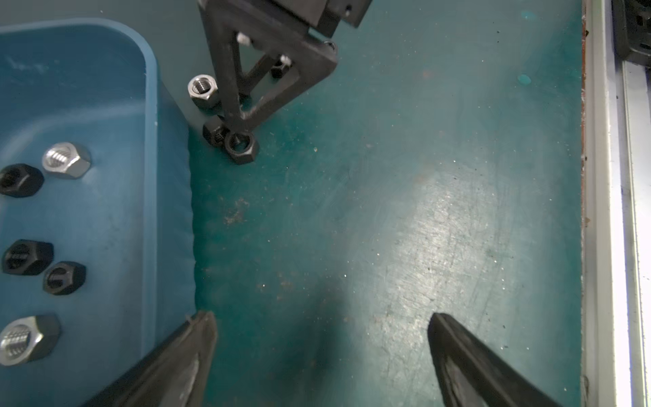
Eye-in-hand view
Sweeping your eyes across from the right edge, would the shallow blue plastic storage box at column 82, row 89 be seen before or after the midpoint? after
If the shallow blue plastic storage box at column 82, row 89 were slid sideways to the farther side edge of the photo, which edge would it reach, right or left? right
